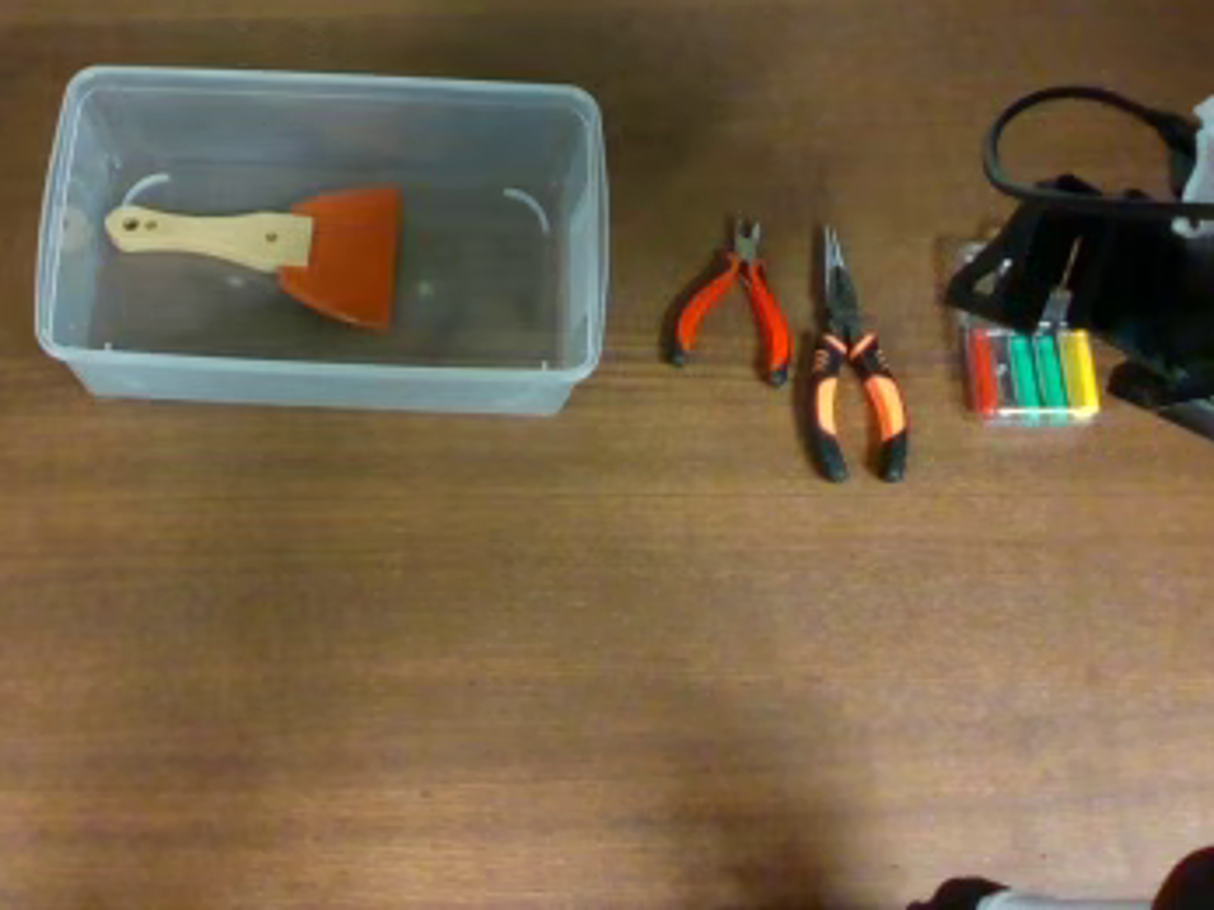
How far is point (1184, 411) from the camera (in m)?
0.68
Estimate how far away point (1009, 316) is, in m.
0.67
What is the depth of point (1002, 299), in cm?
66.8
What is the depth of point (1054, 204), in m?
0.67
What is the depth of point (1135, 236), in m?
0.66
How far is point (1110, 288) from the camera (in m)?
0.65
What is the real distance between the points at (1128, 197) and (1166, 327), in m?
0.06
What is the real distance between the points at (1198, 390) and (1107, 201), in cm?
8.6
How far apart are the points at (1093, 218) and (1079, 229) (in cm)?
0.8
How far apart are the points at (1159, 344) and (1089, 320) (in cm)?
3.4
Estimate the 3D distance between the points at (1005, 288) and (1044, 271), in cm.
1.7
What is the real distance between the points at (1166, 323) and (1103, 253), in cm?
3.7
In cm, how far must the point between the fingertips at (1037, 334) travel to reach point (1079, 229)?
9.5
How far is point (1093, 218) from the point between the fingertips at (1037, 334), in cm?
9.6
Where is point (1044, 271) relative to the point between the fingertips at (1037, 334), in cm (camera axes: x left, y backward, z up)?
3.4, 9.0, 2.8
